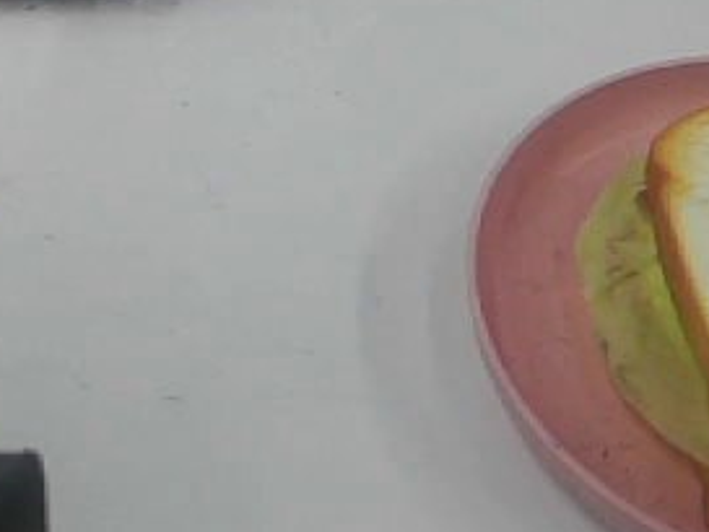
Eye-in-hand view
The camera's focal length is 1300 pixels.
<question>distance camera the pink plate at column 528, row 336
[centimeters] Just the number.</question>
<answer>41.9</answer>
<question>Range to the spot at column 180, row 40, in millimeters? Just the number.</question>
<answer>519</answer>
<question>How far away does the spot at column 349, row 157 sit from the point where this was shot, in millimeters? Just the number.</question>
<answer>479</answer>
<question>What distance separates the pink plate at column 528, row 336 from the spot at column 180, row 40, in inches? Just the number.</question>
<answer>7.8</answer>
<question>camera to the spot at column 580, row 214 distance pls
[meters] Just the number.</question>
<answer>0.448</answer>
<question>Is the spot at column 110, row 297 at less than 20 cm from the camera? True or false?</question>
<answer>False</answer>
